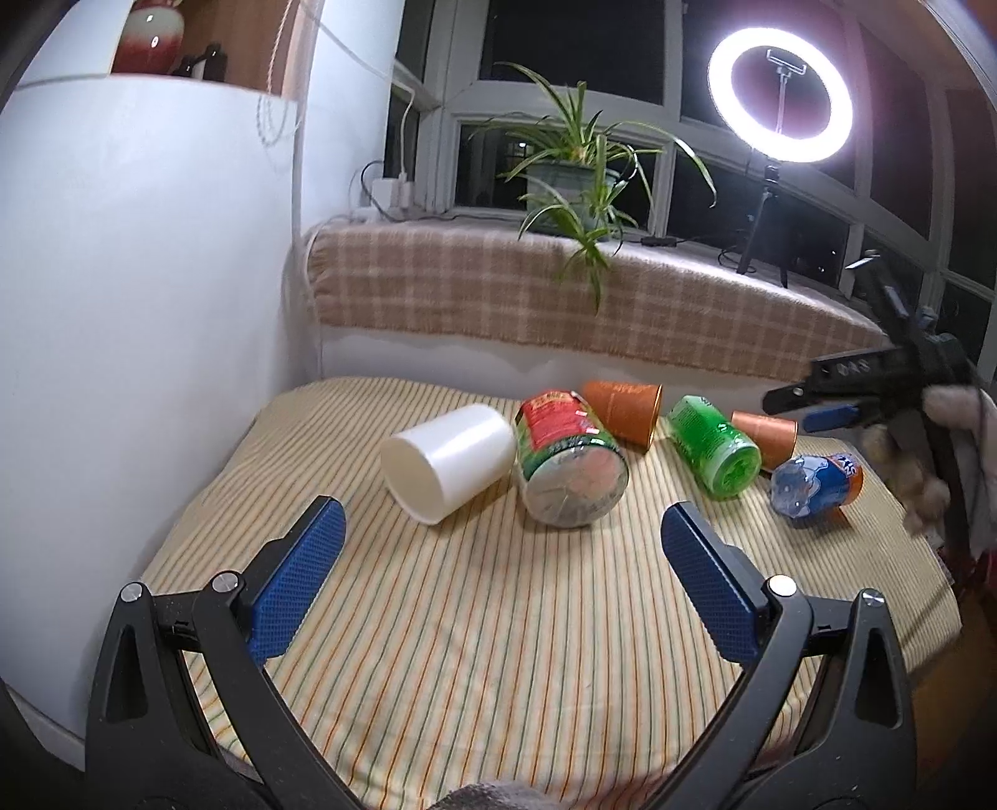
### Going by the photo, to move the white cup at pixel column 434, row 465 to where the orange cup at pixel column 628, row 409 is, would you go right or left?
Right.

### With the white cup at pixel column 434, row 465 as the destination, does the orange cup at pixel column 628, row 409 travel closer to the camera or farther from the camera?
Closer.

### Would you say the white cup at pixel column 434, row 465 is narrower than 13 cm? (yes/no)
Yes.

